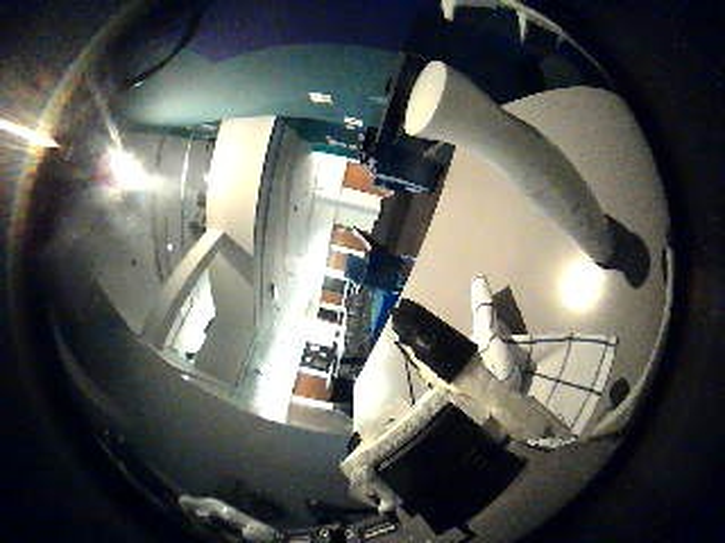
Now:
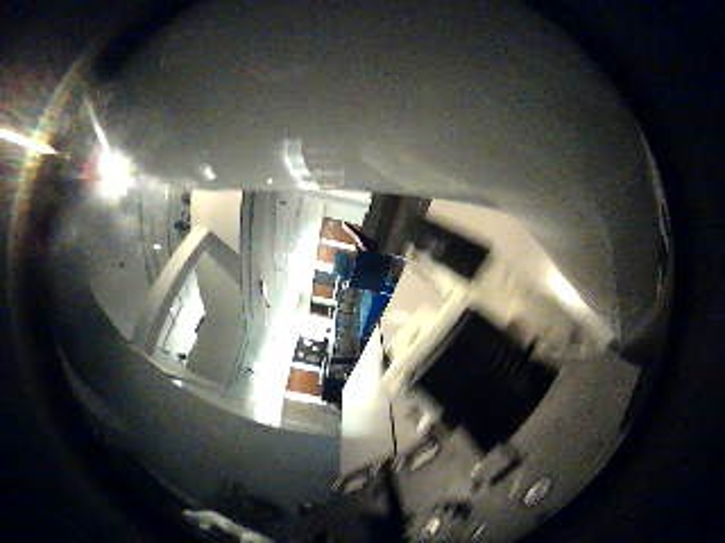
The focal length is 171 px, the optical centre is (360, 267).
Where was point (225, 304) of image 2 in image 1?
[236, 305]
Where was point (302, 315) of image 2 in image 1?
[311, 320]
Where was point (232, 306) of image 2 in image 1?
[243, 308]
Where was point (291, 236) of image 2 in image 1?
[302, 241]
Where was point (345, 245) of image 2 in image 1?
[354, 252]
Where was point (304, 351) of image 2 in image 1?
[311, 356]
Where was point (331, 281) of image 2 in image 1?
[340, 288]
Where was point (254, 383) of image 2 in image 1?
[262, 384]
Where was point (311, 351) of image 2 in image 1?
[318, 356]
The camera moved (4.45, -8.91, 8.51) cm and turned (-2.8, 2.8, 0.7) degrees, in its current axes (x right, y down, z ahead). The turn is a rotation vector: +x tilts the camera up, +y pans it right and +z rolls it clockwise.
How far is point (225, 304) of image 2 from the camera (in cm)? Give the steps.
Match in image 1: (236, 305)
Lens distortion: too large to triangulate
Depth by eye: about 363.9 cm
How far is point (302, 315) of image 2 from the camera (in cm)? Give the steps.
Match in image 1: (311, 320)
Lens distortion: small
Corrected for the turn = (311, 320) rotated by (2.8, -2.8, -0.7) degrees = (303, 312)
Disparity in y = 312 - 315 = -3 px, too small to triangulate
Depth by eye: about 640.2 cm
